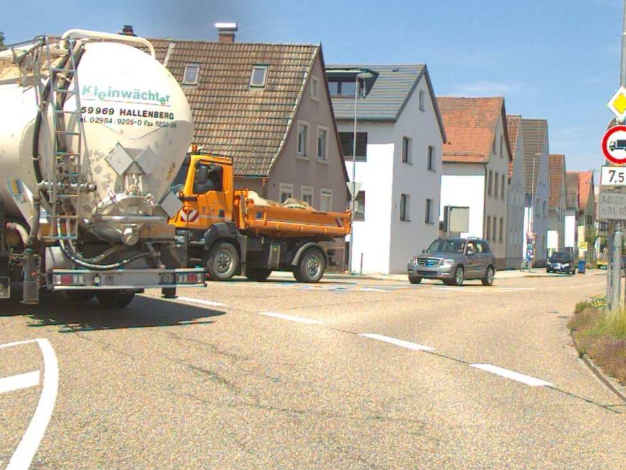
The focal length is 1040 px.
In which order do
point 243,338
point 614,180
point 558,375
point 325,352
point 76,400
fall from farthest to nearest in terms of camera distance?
point 614,180 → point 243,338 → point 325,352 → point 558,375 → point 76,400

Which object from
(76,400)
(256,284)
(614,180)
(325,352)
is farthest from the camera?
(256,284)

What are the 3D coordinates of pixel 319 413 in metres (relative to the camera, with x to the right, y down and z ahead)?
(0.06, 1.40, 8.57)

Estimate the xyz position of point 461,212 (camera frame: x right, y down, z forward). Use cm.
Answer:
(841, -118, 5810)

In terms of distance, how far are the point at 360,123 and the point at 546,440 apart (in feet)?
138

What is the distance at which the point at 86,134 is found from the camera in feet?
44.3

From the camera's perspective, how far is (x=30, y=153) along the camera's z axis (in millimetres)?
13864

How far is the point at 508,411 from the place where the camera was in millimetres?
8525

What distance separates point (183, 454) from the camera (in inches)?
272

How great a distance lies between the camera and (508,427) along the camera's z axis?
26.5 ft

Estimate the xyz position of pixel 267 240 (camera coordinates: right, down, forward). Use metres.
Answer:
(-1.20, 0.14, 27.56)

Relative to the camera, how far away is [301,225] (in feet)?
91.4

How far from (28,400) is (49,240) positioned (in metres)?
5.31

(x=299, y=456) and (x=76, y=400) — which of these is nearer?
(x=299, y=456)

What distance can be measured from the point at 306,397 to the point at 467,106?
6265cm

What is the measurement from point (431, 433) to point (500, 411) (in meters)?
1.12

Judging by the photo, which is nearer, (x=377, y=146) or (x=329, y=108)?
(x=329, y=108)

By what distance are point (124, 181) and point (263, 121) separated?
2560 cm

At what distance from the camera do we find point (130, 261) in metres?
14.4

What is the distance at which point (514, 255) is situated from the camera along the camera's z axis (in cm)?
7735

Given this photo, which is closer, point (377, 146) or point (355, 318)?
point (355, 318)

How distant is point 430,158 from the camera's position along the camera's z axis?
5598 cm

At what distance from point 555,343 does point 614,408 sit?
20.2 ft
